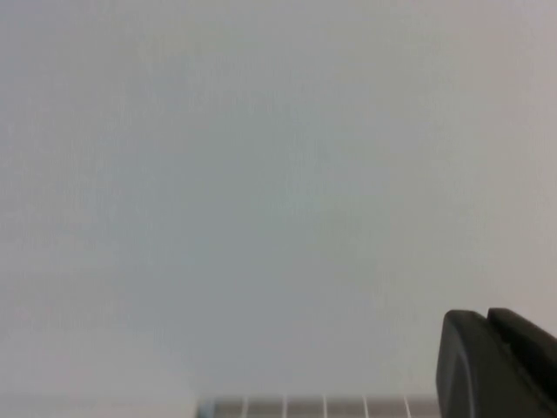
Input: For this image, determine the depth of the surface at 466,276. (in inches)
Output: 22.1 inches or so.
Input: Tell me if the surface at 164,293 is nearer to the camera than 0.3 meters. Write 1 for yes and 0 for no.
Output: 0
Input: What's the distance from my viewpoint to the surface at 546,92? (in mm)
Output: Its depth is about 485 millimeters.
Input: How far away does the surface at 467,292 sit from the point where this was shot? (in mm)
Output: I'd estimate 568 millimeters.
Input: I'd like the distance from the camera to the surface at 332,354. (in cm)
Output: 60.9 centimeters from the camera.
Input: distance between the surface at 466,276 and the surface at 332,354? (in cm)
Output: Roughly 17.4 centimeters.
